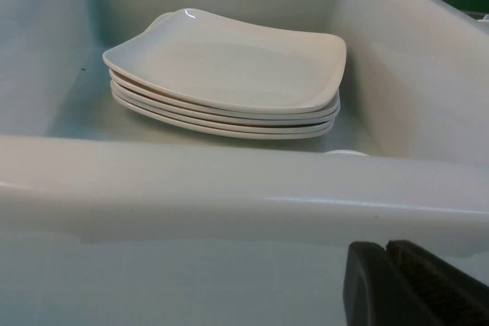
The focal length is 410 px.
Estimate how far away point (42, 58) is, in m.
0.402
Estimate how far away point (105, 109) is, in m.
0.452
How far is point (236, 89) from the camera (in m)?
0.402
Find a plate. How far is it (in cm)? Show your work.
Location: (226, 64)
Opposite edges: (124, 43), (339, 83)
Apparent size = √((339 - 124)² + (83 - 43)²) = 219 px
Physical size ≈ 23.8 cm
Depth = focal length · physical size / apparent size = 410 · 23.8 / 219 = 44.6 cm
